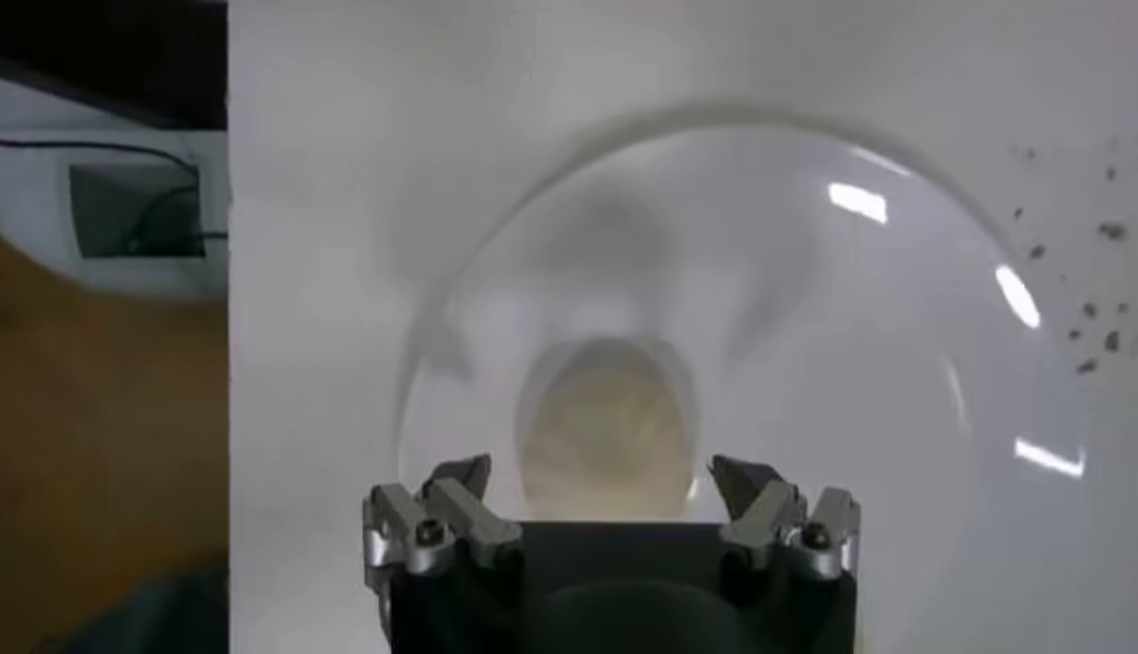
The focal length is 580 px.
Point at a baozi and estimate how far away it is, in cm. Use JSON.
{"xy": [609, 425], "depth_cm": 28.5}
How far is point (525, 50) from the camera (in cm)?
28.7
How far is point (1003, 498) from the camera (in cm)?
29.3
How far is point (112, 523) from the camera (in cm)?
100.3
